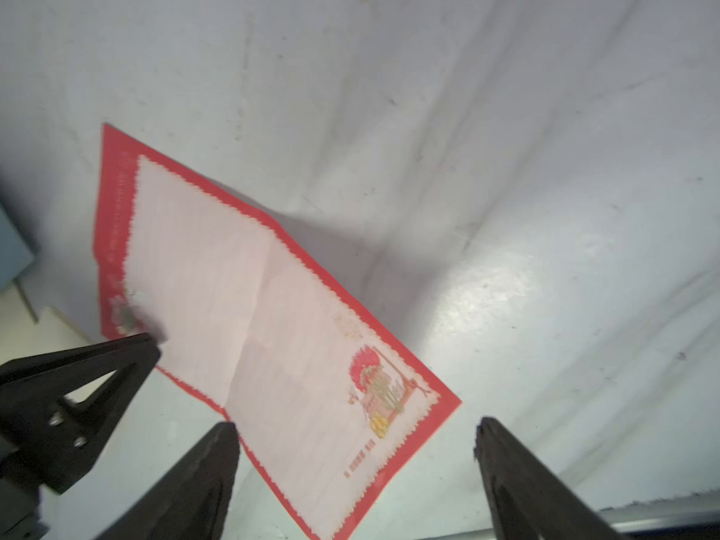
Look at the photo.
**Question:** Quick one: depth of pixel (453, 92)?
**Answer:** 13.2 cm

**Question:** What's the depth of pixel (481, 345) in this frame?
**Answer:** 17.1 cm

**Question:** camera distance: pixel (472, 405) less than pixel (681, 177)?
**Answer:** no

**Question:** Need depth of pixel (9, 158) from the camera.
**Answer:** 21.0 cm

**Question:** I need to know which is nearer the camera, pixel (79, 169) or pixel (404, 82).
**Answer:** pixel (404, 82)

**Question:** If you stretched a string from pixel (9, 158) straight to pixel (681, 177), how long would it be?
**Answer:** 39.4 cm

